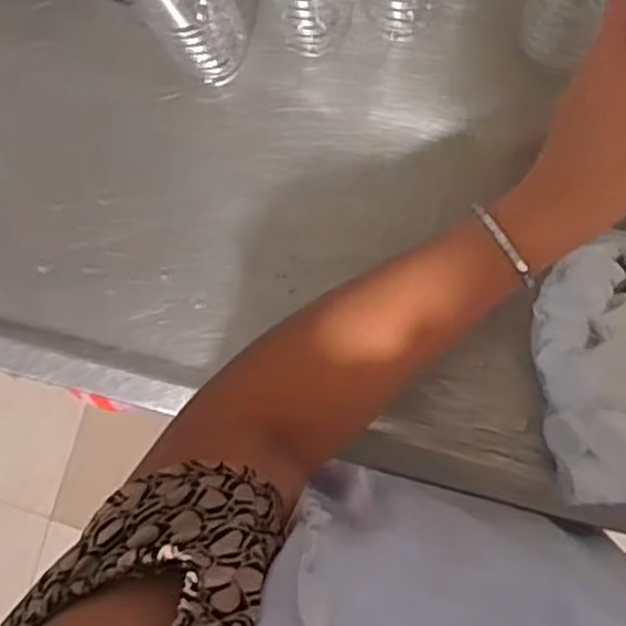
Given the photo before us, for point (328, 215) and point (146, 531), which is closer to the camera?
point (146, 531)

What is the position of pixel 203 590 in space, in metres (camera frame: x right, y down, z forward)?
(-0.039, 0.098, 0.271)

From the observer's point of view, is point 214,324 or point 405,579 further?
point 214,324

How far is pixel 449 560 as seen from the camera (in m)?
0.361

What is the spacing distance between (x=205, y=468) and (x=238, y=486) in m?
0.017

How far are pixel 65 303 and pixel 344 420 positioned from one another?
294 millimetres

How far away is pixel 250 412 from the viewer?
1.267 ft

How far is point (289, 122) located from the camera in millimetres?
591

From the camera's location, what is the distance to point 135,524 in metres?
0.312

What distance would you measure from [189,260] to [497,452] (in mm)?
277

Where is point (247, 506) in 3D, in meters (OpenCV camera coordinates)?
(-0.029, 0.086, 0.338)

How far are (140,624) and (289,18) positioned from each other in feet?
1.469

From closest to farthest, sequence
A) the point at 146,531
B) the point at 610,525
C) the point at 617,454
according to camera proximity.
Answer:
the point at 146,531, the point at 617,454, the point at 610,525

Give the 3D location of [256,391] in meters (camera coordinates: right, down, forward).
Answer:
(-0.029, 0.040, 0.390)

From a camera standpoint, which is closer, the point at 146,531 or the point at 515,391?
the point at 146,531

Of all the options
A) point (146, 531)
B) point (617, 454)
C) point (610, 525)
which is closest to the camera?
point (146, 531)

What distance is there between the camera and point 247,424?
0.384 m

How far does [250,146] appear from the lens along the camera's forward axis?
59.5 cm

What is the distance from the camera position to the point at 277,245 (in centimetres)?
57.7

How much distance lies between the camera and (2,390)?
74.49 inches

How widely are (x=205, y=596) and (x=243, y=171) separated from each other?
0.387 meters

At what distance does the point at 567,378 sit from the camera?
0.516 metres

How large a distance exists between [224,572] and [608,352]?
34.0cm
